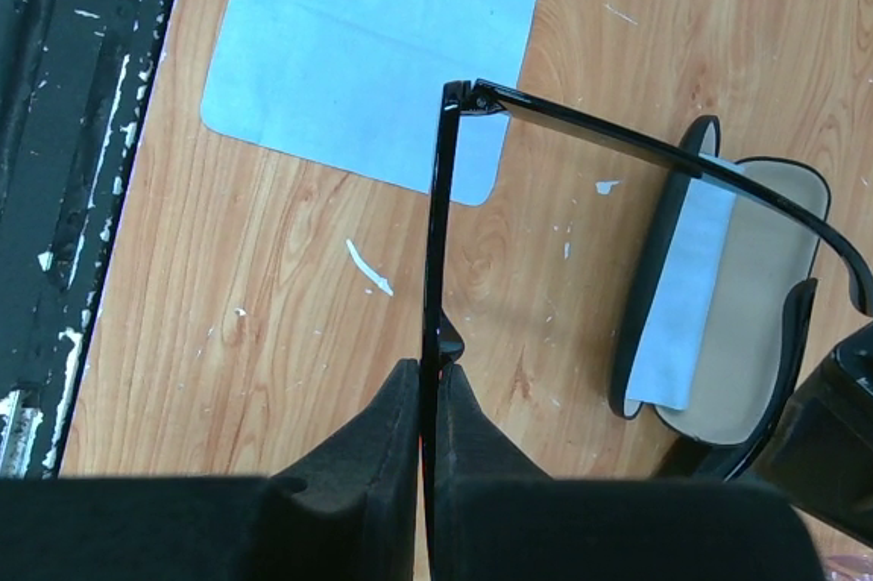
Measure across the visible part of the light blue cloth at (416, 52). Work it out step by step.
Real span: about 14.0 cm
Edge pixels: (230, 1), (517, 81)
Apparent span = sqrt((517 - 230)^2 + (81 - 1)^2) = 298 px
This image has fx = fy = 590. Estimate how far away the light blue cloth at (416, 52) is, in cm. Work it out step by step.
Depth = focal length * real span / apparent span = 590 * 14.0 / 298 = 27.7 cm
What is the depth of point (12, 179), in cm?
24.1
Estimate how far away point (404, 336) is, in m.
0.295
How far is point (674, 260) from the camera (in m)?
0.322
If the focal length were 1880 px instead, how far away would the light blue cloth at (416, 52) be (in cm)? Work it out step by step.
Depth = focal length * real span / apparent span = 1880 * 14.0 / 298 = 88.3 cm
